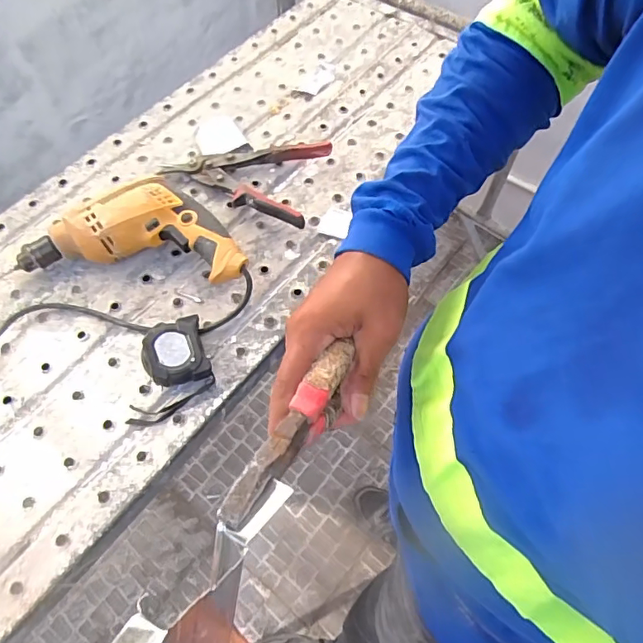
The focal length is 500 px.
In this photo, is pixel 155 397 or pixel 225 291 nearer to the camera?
pixel 155 397

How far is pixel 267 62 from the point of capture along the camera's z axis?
2.726 ft

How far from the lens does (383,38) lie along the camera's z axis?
2.801 ft

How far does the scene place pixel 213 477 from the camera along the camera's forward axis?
136.7 cm

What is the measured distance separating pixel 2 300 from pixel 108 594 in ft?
3.200

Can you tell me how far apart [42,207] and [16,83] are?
328 mm

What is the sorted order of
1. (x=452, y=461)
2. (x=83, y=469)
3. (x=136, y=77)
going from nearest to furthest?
(x=452, y=461) < (x=83, y=469) < (x=136, y=77)

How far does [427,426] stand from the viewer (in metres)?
0.326

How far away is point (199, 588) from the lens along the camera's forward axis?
1262 mm

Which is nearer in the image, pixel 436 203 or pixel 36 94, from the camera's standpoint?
pixel 436 203

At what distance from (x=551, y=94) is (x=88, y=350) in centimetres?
51.1

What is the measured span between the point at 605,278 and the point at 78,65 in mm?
1007

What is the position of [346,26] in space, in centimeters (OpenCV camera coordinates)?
(4.3, -51.9, 87.0)

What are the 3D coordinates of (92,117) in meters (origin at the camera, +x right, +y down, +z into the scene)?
(-0.464, -0.412, 0.982)

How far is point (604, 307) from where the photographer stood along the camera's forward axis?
220mm

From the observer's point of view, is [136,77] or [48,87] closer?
[48,87]

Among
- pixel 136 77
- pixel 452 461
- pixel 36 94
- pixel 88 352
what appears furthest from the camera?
pixel 136 77

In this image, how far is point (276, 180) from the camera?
0.696 m

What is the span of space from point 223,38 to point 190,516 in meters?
1.196

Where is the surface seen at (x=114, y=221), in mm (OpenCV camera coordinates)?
(-240, -117, 565)

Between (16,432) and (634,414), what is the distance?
54.6 cm

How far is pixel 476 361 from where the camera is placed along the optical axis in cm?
29.7

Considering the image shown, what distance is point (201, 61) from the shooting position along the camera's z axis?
3.689 ft
